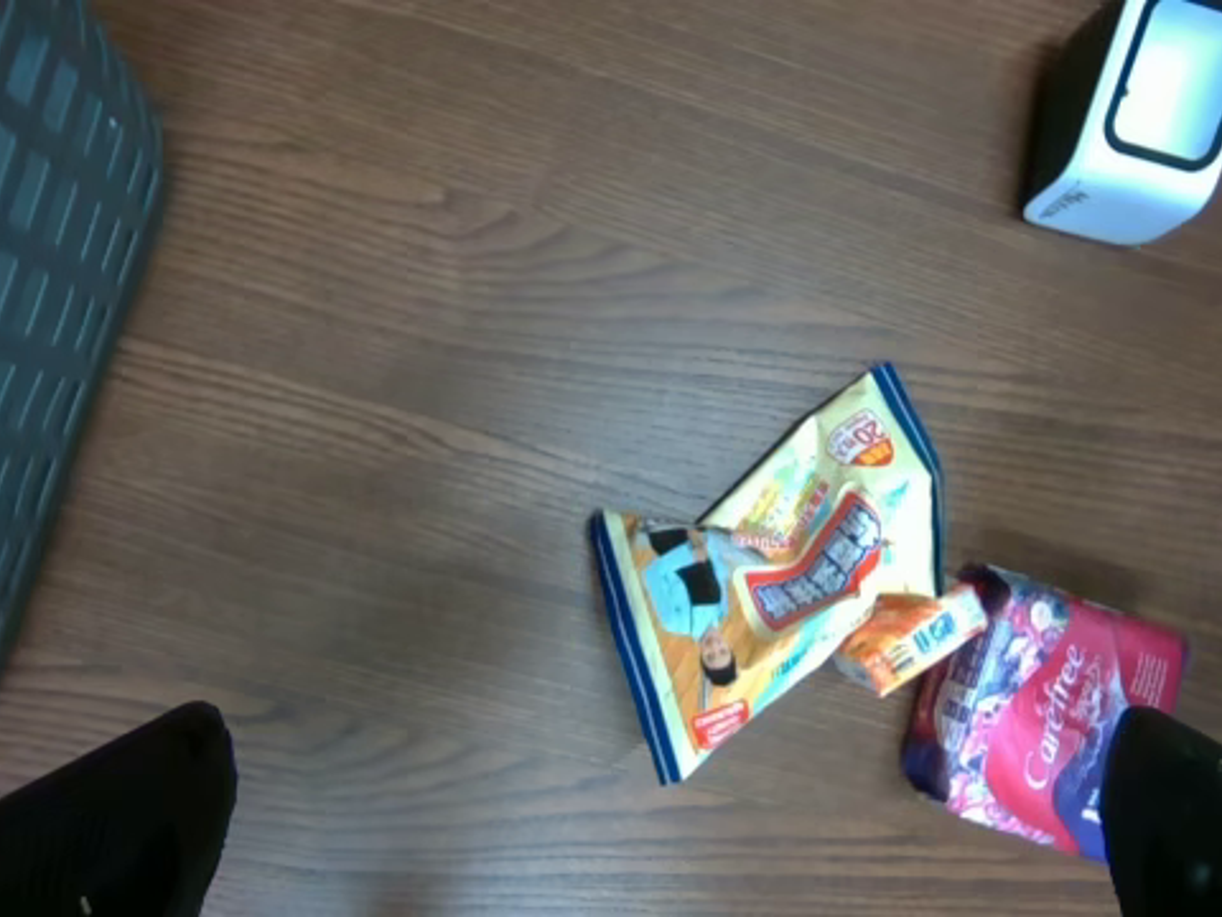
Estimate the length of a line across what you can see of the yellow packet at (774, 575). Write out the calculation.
Physical size ≈ 19.4 cm
Opposite edges: (622, 657), (939, 488)
Apparent size = √((939 - 622)² + (657 - 488)²) = 359 px
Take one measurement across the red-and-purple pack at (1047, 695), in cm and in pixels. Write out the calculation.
Physical size ≈ 13.0 cm
Opposite edges: (1000, 828), (1081, 600)
Apparent size = √((1081 - 1000)² + (828 - 600)²) = 242 px
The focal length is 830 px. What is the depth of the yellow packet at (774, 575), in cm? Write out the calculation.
Depth = focal length × physical size / apparent size = 830 × 19.4 / 359 = 44.9 cm
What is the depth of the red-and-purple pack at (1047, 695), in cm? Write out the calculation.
Depth = focal length × physical size / apparent size = 830 × 13.0 / 242 = 44.6 cm
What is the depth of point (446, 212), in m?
0.448
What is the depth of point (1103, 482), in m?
0.509
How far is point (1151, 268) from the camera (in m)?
0.521
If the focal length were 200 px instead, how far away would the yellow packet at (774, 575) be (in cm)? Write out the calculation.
Depth = focal length × physical size / apparent size = 200 × 19.4 / 359 = 10.8 cm
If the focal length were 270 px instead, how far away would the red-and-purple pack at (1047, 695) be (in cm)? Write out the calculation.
Depth = focal length × physical size / apparent size = 270 × 13.0 / 242 = 14.5 cm
